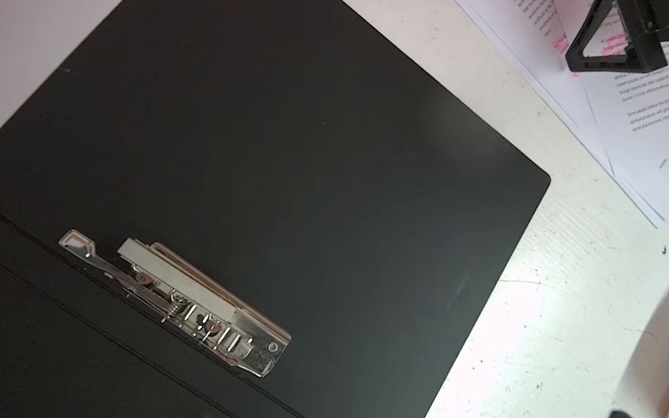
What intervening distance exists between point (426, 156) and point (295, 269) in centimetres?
12.0

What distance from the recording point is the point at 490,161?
0.935ft

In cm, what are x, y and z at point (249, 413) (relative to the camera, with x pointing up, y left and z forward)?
(-11.9, 5.0, 25.2)

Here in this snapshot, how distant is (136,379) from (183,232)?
0.278 ft

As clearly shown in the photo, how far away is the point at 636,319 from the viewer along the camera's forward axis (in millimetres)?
277

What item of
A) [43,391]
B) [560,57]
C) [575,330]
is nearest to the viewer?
[43,391]

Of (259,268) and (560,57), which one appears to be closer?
(259,268)

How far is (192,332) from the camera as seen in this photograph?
0.256 metres

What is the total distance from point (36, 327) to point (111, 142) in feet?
0.353

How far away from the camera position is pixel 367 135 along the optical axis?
28.1cm

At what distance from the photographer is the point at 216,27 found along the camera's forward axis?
28.4cm

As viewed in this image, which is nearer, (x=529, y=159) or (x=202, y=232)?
(x=202, y=232)

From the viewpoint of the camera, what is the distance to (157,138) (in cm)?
27.2

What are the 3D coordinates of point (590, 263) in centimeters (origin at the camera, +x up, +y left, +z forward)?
(-4.1, -20.5, 28.1)

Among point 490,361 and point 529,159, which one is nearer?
point 490,361

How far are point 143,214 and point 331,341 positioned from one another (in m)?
0.139

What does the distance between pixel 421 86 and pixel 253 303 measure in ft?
0.610

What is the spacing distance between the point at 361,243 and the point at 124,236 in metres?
0.145

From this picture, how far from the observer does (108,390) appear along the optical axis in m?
0.250

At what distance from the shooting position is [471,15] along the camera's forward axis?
300 mm

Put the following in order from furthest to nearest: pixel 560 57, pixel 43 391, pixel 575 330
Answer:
pixel 560 57, pixel 575 330, pixel 43 391

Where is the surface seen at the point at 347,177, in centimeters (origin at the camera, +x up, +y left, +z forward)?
(2.1, -1.1, 27.6)

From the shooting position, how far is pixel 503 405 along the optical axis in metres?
0.262
